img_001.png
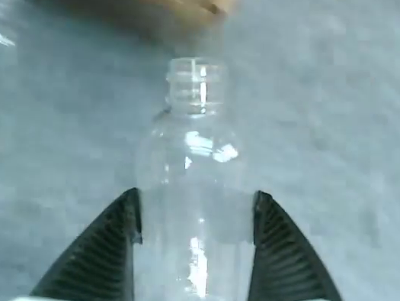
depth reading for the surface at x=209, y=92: 19.3 cm
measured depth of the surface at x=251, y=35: 19.8 cm
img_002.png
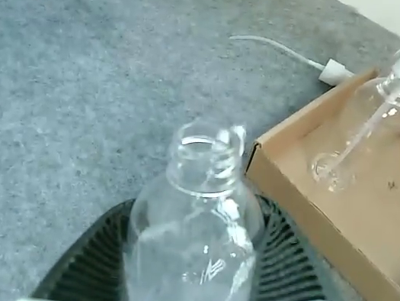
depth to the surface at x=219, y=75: 33.6 cm
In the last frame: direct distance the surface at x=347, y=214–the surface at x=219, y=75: 17.1 cm
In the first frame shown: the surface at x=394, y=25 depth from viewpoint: 19.9 cm
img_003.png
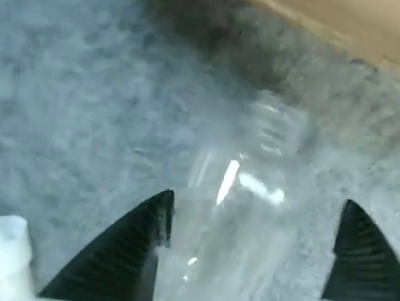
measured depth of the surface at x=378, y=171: 13.5 cm
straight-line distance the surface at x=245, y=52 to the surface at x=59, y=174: 9.0 cm
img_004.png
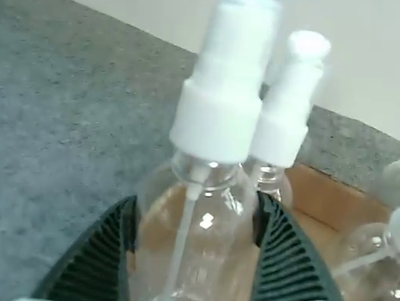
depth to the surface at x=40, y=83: 33.6 cm
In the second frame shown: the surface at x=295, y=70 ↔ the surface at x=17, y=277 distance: 29.8 cm
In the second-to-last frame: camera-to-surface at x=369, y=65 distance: 12.1 cm
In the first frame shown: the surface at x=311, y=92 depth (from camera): 20.2 cm
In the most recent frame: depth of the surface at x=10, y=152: 26.8 cm
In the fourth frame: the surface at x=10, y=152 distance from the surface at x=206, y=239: 21.5 cm
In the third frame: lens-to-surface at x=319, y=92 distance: 12.6 cm
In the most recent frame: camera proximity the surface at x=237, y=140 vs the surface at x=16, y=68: the surface at x=237, y=140
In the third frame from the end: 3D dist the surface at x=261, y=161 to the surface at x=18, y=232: 16.9 cm
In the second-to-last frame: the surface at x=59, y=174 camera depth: 14.5 cm
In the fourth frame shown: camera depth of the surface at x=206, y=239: 11.2 cm
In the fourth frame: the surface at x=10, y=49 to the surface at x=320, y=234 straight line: 35.9 cm
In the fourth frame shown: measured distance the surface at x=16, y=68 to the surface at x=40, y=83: 3.7 cm
